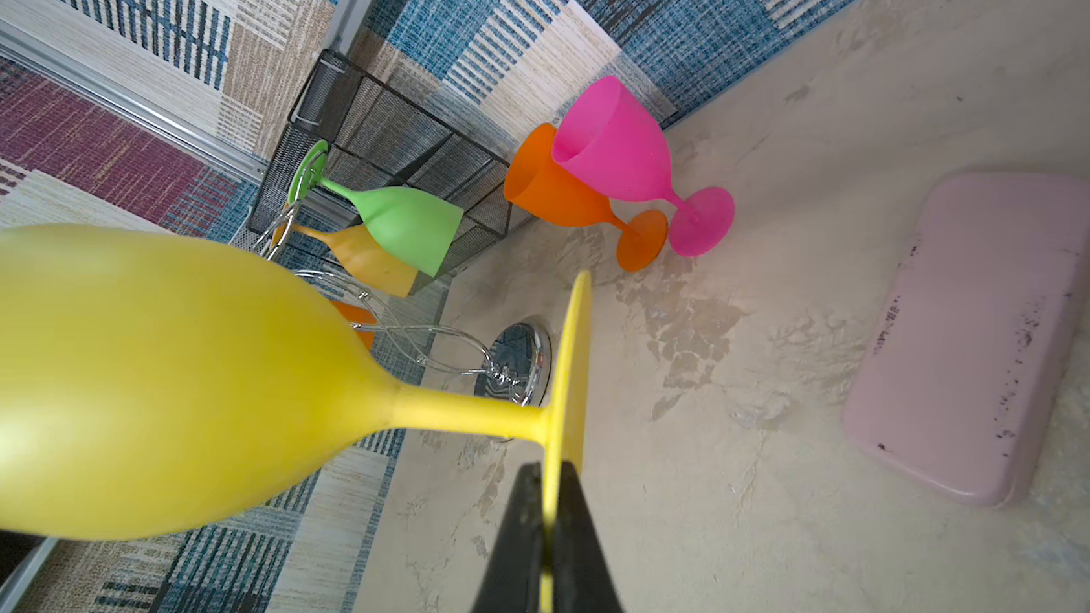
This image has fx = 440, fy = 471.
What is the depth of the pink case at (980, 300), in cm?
22.4
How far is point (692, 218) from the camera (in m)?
0.451
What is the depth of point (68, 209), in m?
0.661
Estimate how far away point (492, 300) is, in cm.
76.6
